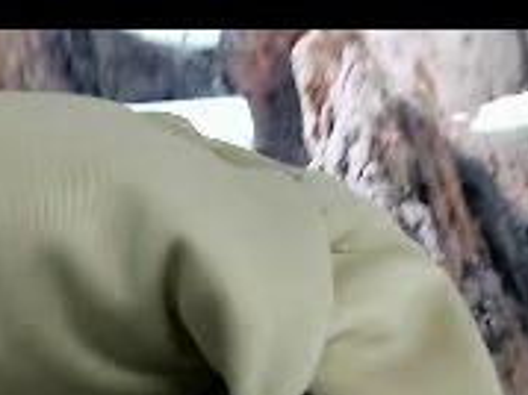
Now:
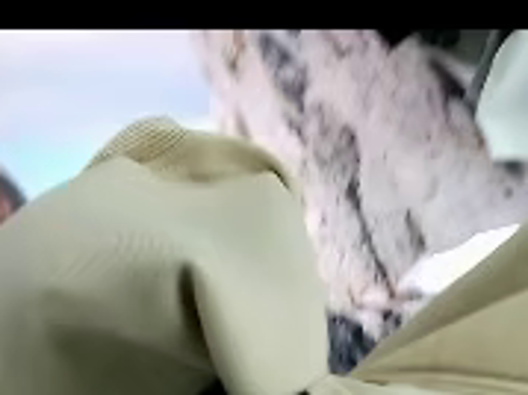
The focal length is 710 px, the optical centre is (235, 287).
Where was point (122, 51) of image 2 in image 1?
out of view
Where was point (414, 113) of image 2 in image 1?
out of view
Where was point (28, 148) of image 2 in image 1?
out of view
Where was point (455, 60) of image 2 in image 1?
out of view
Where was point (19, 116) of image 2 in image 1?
out of view
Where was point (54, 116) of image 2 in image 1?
out of view
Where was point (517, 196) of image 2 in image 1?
out of view
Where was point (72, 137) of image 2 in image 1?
out of view
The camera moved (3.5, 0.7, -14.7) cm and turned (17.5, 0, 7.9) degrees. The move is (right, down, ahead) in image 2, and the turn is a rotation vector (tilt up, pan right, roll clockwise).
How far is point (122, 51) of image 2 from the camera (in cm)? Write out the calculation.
Match in image 1: out of view, so can't triangulate
Estimated depth ~ 79.3 cm
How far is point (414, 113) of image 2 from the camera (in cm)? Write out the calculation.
Match in image 1: out of view, so can't triangulate
Estimated depth ~ 88.9 cm
